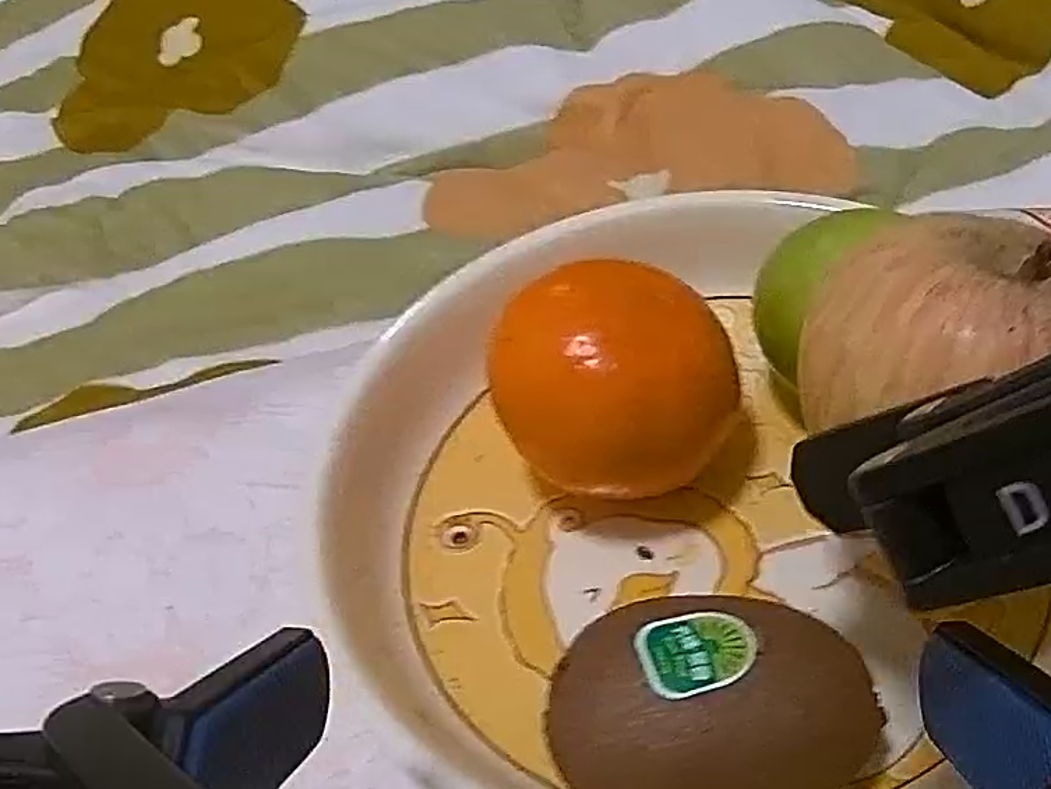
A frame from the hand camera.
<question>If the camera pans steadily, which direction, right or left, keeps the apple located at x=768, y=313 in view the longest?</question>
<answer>right</answer>
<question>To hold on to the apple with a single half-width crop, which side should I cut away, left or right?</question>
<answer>left</answer>
